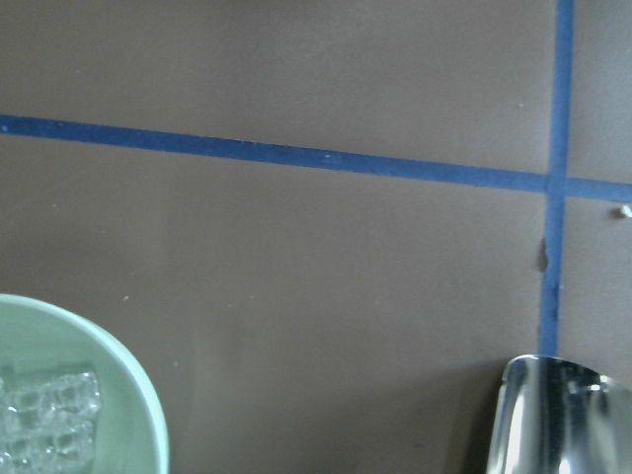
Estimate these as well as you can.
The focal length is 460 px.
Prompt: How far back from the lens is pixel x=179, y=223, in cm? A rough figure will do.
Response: 23

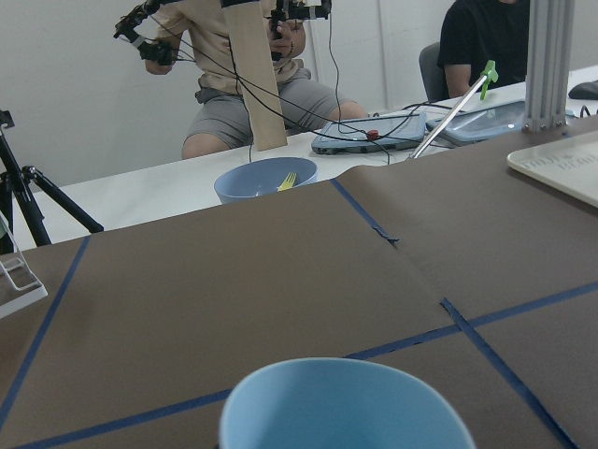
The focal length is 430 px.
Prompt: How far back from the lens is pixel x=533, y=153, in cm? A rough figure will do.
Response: 67

